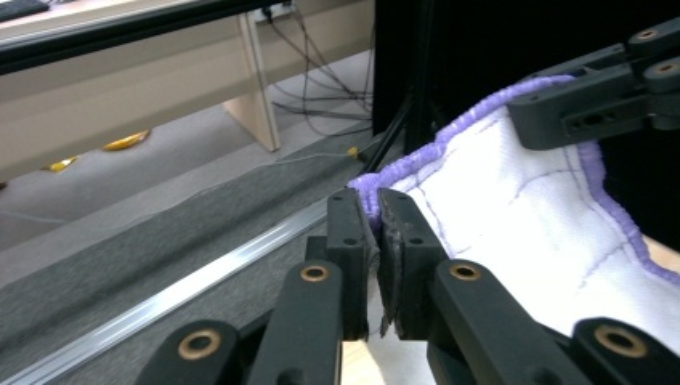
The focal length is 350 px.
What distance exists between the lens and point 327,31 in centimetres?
147.7

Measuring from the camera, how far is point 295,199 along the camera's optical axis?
1.411 meters

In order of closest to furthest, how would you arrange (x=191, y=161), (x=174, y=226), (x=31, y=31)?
(x=31, y=31)
(x=174, y=226)
(x=191, y=161)

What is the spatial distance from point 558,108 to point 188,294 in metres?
1.172

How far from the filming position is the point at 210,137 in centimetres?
177.8

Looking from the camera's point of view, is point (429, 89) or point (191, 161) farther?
point (191, 161)

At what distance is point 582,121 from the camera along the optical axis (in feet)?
0.407

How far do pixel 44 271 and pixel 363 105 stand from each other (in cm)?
154.9

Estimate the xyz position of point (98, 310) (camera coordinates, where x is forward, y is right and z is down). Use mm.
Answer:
(1081, -756, 368)

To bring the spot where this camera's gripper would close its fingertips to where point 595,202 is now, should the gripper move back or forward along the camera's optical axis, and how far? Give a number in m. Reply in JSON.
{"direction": "forward", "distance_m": 0.029}

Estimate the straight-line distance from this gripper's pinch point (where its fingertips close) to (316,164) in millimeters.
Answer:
1462

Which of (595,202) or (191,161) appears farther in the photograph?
(191,161)

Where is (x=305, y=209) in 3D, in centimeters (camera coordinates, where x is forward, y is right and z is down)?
(136.0, -13.4, 6.4)

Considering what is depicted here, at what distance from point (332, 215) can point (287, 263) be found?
1133mm

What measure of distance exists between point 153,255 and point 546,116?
1353 millimetres

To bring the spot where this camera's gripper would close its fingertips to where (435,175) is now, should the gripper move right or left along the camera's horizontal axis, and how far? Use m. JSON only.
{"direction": "right", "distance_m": 0.025}

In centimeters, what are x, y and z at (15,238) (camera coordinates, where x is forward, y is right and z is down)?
(131.7, -123.7, 17.3)

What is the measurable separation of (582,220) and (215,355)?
5.77 inches

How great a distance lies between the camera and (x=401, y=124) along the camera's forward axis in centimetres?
136.2

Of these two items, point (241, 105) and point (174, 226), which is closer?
point (174, 226)

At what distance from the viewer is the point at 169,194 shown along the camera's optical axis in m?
1.468

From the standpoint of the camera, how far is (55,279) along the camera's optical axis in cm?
116.7

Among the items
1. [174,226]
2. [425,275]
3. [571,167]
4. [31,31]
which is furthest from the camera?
[174,226]

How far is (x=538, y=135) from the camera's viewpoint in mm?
134

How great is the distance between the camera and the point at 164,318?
41.43 inches

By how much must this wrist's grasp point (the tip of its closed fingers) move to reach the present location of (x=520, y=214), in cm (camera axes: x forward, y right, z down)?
(1.6, 5.8, 0.1)

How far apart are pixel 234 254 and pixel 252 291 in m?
0.161
